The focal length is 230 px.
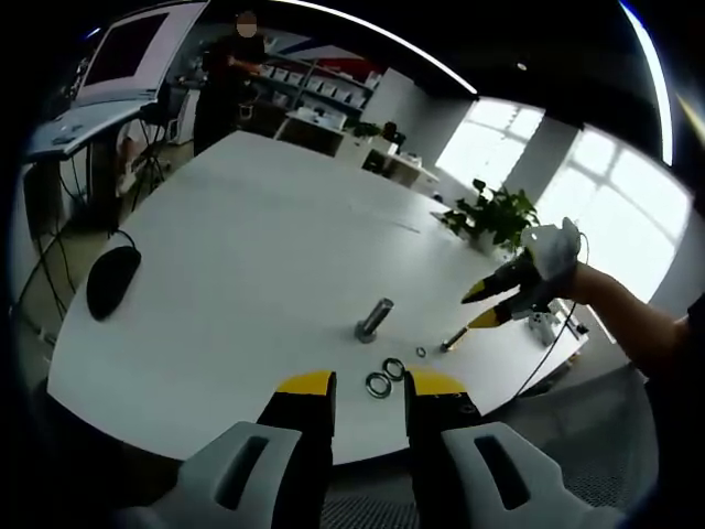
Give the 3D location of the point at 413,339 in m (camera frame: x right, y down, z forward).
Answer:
(0.076, 0.111, 0.350)

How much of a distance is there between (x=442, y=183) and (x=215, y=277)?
14.825 feet

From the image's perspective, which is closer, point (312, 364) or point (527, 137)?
point (312, 364)

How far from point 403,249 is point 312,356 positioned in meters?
0.403

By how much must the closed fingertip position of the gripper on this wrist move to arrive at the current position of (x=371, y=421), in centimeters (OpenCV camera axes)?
(1.0, 11.6, 9.2)

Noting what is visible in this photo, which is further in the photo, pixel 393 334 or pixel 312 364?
pixel 393 334

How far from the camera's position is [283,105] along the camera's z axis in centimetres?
386.7

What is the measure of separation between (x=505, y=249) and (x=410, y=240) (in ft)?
2.188

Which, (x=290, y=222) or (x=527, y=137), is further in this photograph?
(x=527, y=137)

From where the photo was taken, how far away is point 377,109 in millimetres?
4529

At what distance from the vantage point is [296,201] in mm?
534

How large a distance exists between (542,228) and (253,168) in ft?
2.289

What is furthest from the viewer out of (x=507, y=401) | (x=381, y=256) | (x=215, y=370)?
(x=381, y=256)

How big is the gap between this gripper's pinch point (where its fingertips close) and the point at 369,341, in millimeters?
190

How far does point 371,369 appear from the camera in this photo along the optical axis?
274 millimetres

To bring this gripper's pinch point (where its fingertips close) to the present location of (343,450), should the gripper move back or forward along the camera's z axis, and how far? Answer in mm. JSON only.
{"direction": "forward", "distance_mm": 54}

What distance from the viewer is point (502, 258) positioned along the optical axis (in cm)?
106.7

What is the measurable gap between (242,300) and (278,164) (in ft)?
1.932

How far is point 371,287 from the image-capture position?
1.338ft

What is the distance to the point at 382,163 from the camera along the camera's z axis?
3.471 m

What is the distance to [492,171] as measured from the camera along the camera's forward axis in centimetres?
313.5

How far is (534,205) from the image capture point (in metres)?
2.421

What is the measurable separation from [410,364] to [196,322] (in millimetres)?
281

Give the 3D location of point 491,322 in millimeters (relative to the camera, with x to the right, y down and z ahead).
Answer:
(179, 75, 289)

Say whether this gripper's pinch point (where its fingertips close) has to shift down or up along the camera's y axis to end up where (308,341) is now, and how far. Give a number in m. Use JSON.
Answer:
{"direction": "down", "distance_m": 0.036}

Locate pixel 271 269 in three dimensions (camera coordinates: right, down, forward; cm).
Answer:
(-13.8, 0.0, 32.6)

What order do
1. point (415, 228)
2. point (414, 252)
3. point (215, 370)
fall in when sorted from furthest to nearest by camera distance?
1. point (415, 228)
2. point (414, 252)
3. point (215, 370)
